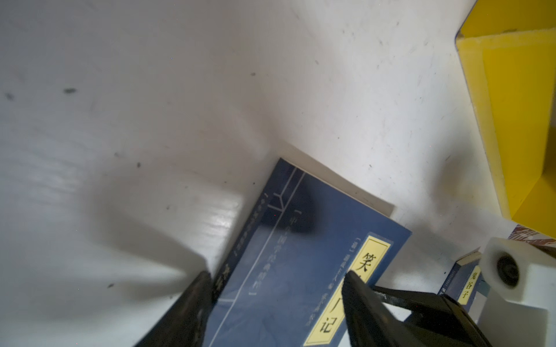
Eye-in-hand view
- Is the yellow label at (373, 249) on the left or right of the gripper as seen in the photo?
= right
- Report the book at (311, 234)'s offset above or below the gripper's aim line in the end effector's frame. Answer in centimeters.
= up by 0.9
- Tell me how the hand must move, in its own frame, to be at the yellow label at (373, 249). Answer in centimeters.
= right by 7.2; down by 2.6; forward by 4.1
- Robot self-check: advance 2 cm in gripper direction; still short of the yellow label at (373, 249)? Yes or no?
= yes
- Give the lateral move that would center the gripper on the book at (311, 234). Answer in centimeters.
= right by 2.0
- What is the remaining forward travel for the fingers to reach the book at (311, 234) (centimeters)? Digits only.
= 2.0
